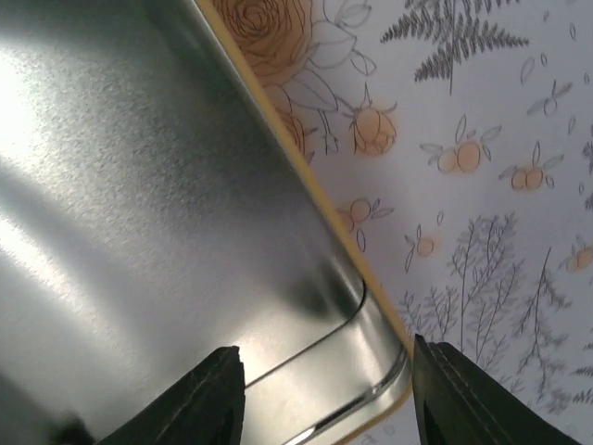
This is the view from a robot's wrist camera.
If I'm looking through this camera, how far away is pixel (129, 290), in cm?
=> About 15.5 cm.
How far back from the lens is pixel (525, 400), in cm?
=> About 22.3 cm.
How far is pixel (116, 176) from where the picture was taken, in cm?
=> About 14.1 cm.
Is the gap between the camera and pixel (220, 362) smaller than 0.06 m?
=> No.
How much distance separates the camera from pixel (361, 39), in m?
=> About 0.140 m.
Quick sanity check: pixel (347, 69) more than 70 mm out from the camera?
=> Yes.
